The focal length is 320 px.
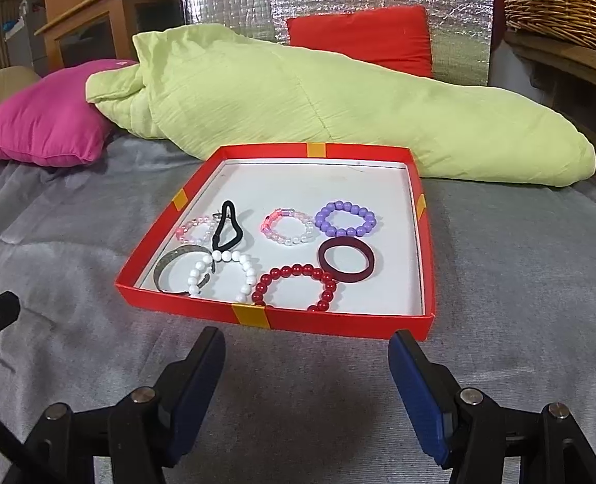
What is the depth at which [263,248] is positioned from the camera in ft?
0.981

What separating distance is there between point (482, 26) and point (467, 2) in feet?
0.269

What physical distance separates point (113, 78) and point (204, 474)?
599mm

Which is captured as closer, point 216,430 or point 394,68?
point 216,430

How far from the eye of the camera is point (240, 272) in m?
0.280

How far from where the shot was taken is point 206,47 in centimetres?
46.9

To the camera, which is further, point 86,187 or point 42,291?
point 86,187

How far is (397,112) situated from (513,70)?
772 mm

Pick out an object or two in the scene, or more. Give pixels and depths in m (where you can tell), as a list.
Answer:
- dark-red bead bracelet (296, 288)
- shallow red cardboard box (330, 319): 0.210 m
- grey bedsheet (532, 298): 0.226 m

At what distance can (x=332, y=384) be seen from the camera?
19.4 cm

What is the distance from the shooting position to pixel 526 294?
9.08 inches

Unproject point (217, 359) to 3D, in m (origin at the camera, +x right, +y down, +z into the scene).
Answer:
(-0.027, 0.039, 0.099)

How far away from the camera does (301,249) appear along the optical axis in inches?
11.50

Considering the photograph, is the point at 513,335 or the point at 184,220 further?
the point at 184,220

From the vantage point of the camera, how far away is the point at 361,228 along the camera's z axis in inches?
11.64

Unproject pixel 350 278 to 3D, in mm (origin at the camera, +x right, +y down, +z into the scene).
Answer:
(42, 29, 254)

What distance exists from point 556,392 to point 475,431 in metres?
0.190

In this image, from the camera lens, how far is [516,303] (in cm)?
22.4
